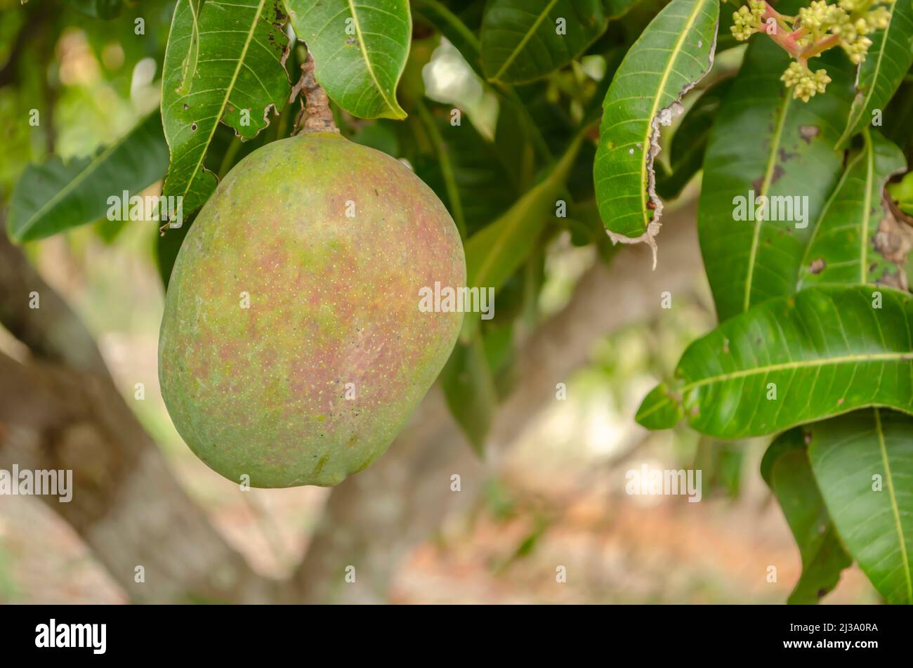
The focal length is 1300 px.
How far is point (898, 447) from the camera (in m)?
0.49
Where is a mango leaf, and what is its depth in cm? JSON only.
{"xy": [766, 170], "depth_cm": 49.1}
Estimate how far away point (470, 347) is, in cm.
66.1
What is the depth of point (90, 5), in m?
0.55
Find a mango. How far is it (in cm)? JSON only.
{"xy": [307, 313], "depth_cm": 40.3}
